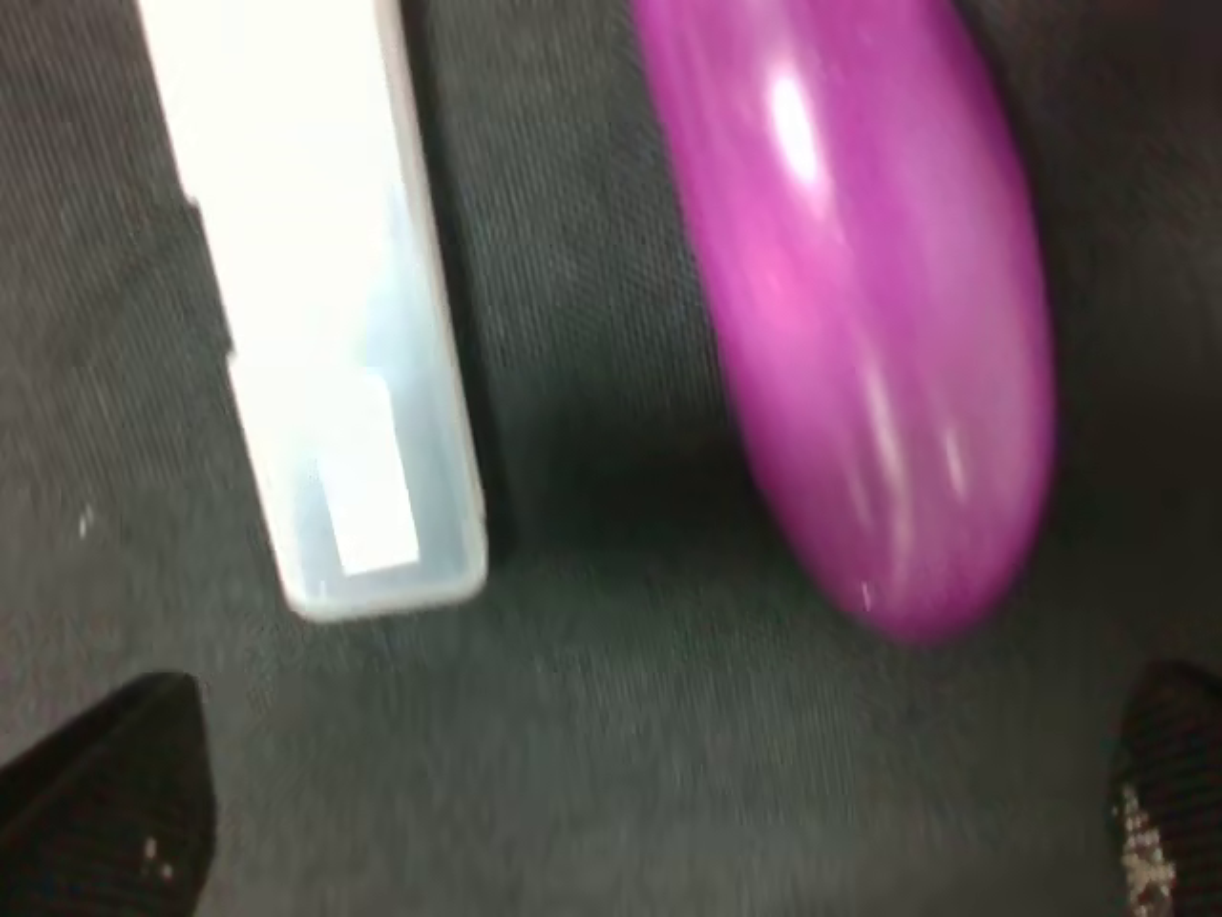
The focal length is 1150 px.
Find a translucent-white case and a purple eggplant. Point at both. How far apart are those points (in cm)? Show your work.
Translucent-white case: at (287, 94), depth ≈ 16.7 cm
Purple eggplant: at (850, 180), depth ≈ 15.2 cm
Difference across the image ≈ 7.9 cm
Depth difference = 16.7 − 15.2 = 1.5 cm
Total distance = √(difference across the image² + depth difference²) = √(7.9² + 1.5²) = 8.0 cm
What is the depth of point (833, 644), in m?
0.225
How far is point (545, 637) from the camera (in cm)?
21.7
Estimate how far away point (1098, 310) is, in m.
0.205
